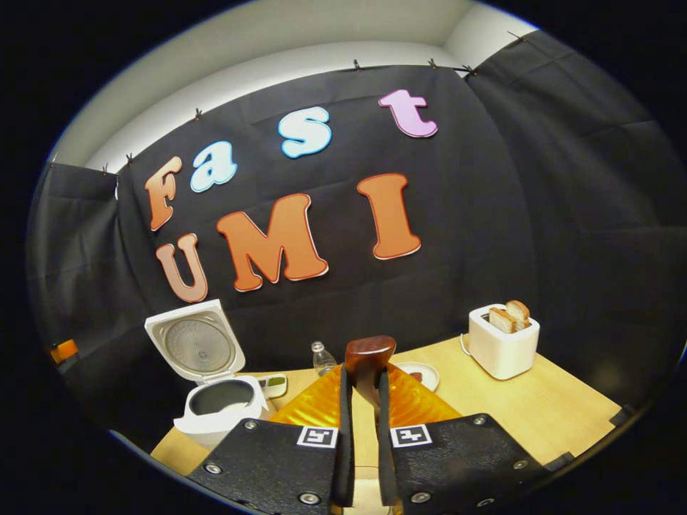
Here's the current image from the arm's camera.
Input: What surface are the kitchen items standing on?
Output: They are on a light wooden table.
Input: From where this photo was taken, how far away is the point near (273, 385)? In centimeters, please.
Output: roughly 67.2 centimeters
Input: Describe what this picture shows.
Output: A fisheye view over a gripper holding a dark reddish-brown wooden object, with a table of kitchen items ahead and big colourful letters on a black curtain behind.
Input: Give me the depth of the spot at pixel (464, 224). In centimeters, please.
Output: roughly 69.9 centimeters
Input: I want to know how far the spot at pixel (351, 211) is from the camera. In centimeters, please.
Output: roughly 72.6 centimeters
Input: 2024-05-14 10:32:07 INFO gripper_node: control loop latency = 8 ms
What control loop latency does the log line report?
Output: The log line reports a control loop latency of 8 ms.
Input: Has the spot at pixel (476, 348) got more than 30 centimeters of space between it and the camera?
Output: yes
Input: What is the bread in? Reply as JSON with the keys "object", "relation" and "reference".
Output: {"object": "bread slices", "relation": "in", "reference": "white toaster"}
